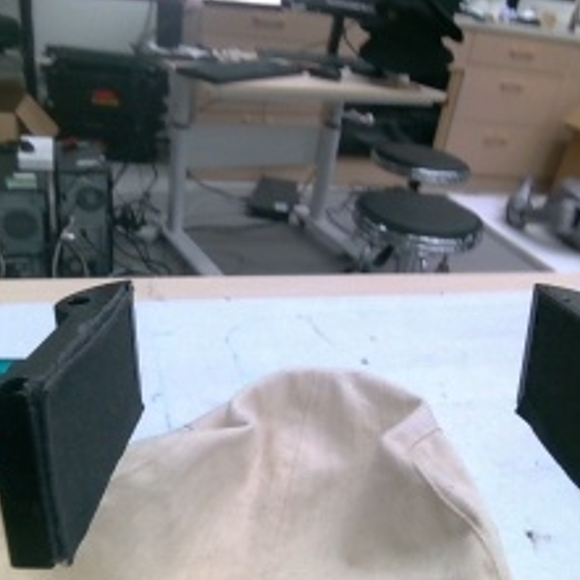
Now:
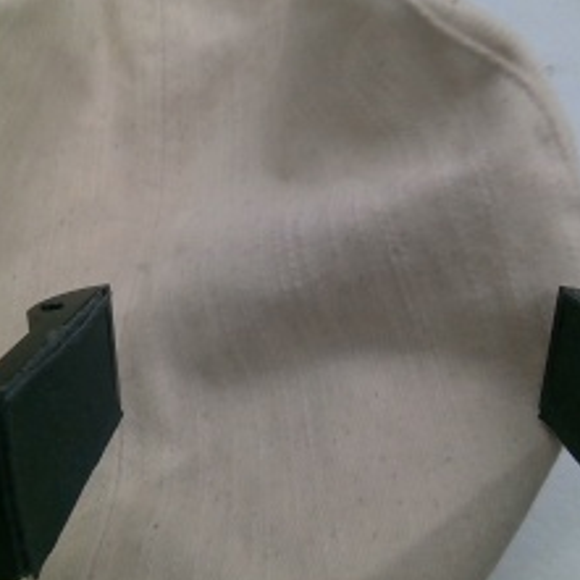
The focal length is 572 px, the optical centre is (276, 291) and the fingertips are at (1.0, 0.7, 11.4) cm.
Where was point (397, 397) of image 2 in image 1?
out of view
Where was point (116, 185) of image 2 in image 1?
[245, 542]
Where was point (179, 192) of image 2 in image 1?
[283, 557]
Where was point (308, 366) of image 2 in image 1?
out of view
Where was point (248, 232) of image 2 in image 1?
out of view
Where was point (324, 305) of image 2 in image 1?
out of view
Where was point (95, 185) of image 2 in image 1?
[233, 538]
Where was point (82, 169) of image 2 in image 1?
[229, 526]
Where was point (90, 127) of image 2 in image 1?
[240, 502]
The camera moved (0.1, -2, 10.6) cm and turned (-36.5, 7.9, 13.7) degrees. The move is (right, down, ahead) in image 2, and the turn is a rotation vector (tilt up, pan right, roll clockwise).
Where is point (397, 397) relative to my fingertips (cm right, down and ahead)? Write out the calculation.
Same point in image 1: out of view, so can't triangulate
Estimated depth ≈ 10.9 cm
Right of the camera = (x - centre x) · depth / focal length = (397 - 276) · 10.9 / 572 = 2.3 cm
Down from the camera = (y - centre y) · depth / focal length = (397 - 291) · 10.9 / 572 = 2.0 cm
Offset = (right, down, depth) - fingertips = (2.3, 2.0, 10.9) - (1.0, 0.7, 11.4) = (1.3, 1.3, -0.5) cm
If I closed now, would that point be between the fingertips? maybe
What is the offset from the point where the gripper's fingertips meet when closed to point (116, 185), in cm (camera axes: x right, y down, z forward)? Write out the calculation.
Same point in image 1: (245, 542)
Lens distortion: small
With the camera's turn undone = (245, 542) rotated by (36.5, -7.9, -13.7) degrees = (182, 174)
Parallax in x = 182 - 116 = 66 px
Pixels from centre = 182 - 276 = -94 px
Depth = (focal length · move right - pixels from centre · move ahead) / parallax = (572 · 0.1 - (-94) · 10.6) / 66 = (57.2 - (-996.4)) / 66 = 1053.6 / 66 = 16.0 cm
Right of the camera = (x - centre x) · depth / focal length = (116 - 276) · 16.0 / 572 = -4.5 cm
Down from the camera = (y - centre y) · depth / focal length = (185 - 291) · 16.0 / 572 = -3.0 cm
Offset = (right, down, depth) - fingertips = (-4.5, -3.0, 16.0) - (1.0, 0.7, 11.4) = (-5.5, -3.7, 4.6) cm
If I closed now, would that point be between the fingertips? no
